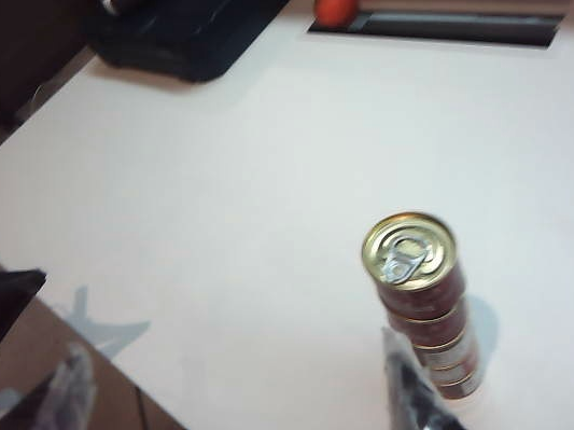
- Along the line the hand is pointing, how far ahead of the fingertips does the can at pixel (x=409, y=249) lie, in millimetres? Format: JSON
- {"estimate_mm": 162}
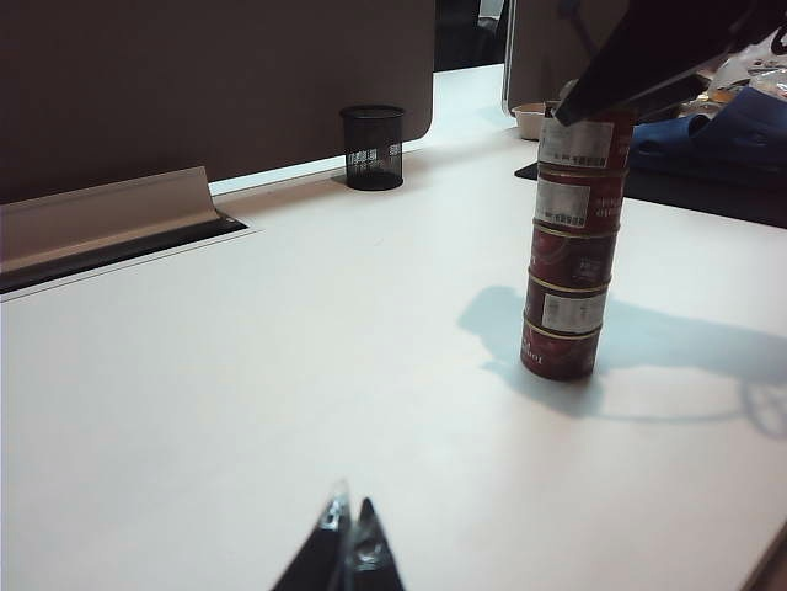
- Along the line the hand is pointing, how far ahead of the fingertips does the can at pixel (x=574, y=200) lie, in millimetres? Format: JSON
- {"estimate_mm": 249}
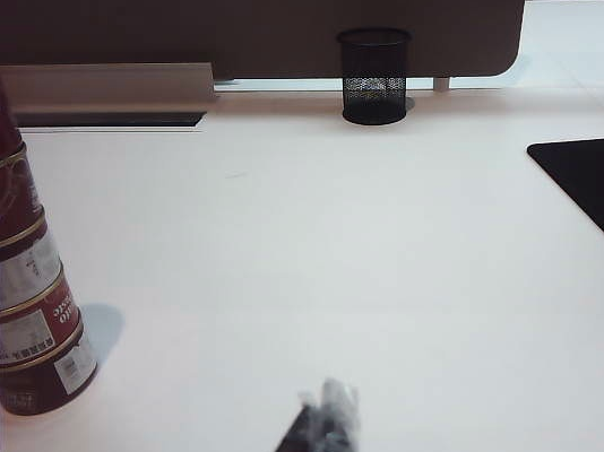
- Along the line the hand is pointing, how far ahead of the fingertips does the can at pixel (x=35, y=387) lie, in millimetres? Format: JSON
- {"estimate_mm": 120}
